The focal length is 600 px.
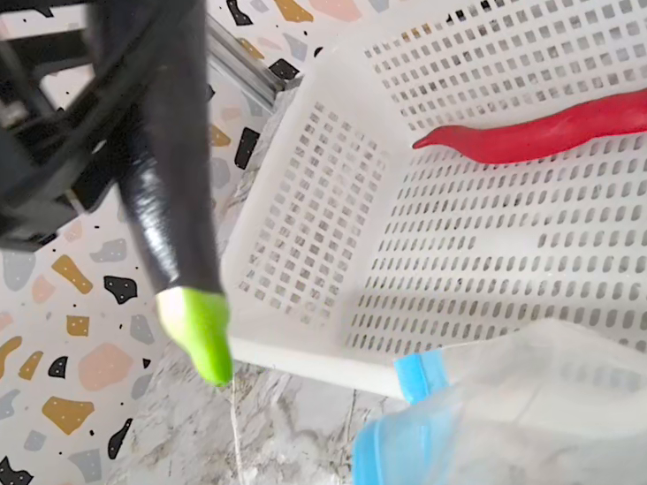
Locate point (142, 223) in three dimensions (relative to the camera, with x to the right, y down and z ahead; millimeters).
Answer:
(-62, -5, 214)

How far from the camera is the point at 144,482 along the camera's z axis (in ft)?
1.973

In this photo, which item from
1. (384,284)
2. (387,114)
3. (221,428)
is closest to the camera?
(384,284)

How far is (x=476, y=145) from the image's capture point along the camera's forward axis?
445 millimetres

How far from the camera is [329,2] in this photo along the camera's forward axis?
2.247ft

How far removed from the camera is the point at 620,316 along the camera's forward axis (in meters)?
0.315

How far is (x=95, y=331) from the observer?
735 millimetres

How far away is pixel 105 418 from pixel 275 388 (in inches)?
12.72

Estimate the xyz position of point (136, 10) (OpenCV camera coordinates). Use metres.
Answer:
(-0.059, -0.069, 0.204)

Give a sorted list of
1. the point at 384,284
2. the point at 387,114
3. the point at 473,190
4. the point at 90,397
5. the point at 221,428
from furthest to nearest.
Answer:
1. the point at 90,397
2. the point at 221,428
3. the point at 387,114
4. the point at 384,284
5. the point at 473,190

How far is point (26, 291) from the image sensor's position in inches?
27.46

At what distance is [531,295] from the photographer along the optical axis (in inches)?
14.32

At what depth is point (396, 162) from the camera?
51.5 cm

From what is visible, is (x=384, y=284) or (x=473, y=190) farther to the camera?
(x=384, y=284)

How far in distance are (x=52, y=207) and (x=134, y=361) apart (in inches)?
23.51

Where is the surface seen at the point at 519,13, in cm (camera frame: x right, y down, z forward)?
(12.9, -13.8, 39.1)

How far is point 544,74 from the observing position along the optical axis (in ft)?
1.346

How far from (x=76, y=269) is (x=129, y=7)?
1.906 feet

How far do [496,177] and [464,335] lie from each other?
11.8 centimetres

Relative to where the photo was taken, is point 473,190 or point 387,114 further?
point 387,114

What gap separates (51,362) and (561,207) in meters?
0.591

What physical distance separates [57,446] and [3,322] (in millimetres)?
149
